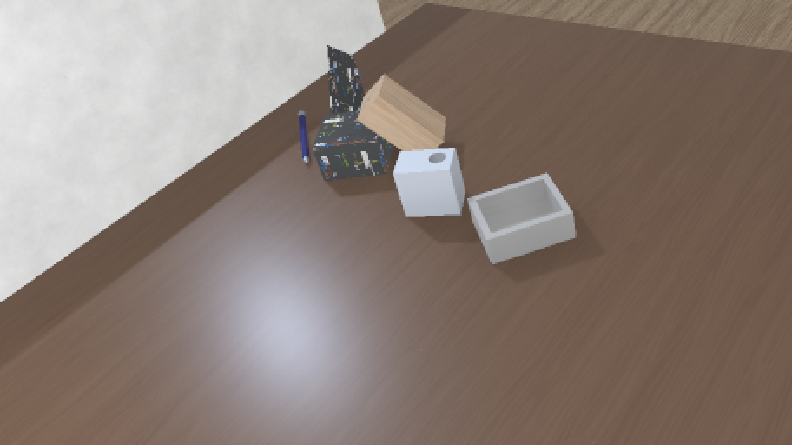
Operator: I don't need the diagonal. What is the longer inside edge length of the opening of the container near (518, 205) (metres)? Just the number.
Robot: 0.074
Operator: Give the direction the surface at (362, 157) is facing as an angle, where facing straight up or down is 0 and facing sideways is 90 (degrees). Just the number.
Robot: 90
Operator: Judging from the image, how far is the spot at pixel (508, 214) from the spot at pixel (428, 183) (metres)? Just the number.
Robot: 0.090
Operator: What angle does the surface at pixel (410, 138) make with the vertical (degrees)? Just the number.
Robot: 0
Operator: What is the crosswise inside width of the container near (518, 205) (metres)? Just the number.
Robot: 0.055
